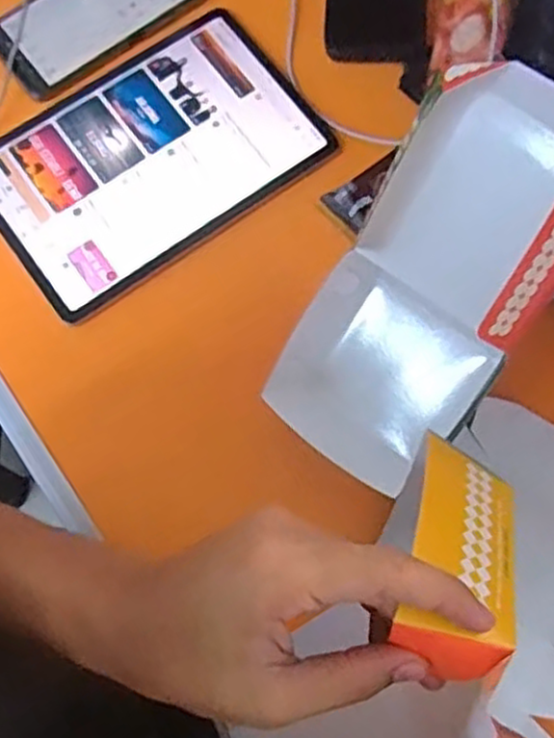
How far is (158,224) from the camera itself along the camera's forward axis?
573 mm

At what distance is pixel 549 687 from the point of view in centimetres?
45.8

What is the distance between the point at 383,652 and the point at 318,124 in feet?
1.423

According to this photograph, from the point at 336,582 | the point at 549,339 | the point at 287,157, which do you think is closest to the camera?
the point at 336,582

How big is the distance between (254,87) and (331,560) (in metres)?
0.466

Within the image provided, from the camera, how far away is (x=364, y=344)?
0.468 metres

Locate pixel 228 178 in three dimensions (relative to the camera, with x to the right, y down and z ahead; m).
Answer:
(-0.036, -0.146, 0.582)

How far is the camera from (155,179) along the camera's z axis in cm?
58.7

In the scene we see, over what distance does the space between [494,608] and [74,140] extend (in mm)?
490

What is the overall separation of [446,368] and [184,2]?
15.27 inches

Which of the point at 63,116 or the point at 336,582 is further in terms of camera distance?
the point at 63,116

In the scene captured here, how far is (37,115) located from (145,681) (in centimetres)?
48.1

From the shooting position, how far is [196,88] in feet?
1.991

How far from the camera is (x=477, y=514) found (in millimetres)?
299

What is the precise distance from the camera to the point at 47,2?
633 millimetres

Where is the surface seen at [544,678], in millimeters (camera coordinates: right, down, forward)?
(174, 202, 461)

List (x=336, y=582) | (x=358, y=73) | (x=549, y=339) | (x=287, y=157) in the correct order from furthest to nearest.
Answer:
(x=358, y=73) > (x=287, y=157) > (x=549, y=339) > (x=336, y=582)

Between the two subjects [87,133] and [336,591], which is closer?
[336,591]

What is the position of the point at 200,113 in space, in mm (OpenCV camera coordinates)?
(-59, -201, 603)

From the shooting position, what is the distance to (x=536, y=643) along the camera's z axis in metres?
0.473

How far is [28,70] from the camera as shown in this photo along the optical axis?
61.2 centimetres

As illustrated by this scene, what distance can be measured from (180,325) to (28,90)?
225 mm
